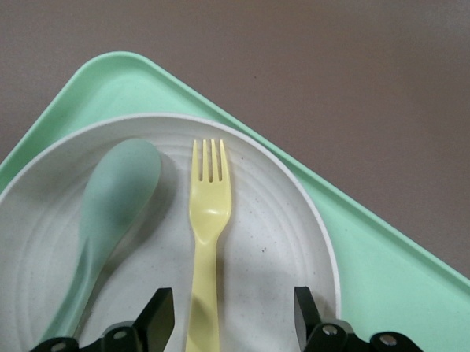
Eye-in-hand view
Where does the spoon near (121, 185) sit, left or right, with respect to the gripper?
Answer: Going by the photo, left.
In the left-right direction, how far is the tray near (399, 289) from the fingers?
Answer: Around 10 cm to the right.
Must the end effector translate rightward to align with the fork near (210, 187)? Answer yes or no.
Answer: no
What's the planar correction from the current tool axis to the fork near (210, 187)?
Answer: To line the gripper up with the fork near (210, 187) in its own frame, it should move 1 cm to the left and 6 cm up.
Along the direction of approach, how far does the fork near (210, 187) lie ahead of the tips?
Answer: About 2 cm, forward only.
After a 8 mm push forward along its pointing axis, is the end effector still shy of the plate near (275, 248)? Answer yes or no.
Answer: yes
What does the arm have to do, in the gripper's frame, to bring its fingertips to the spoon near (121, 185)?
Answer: You'd move 6 cm to the left, 6 cm up and 1 cm forward.
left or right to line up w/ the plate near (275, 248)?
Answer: The answer is right.
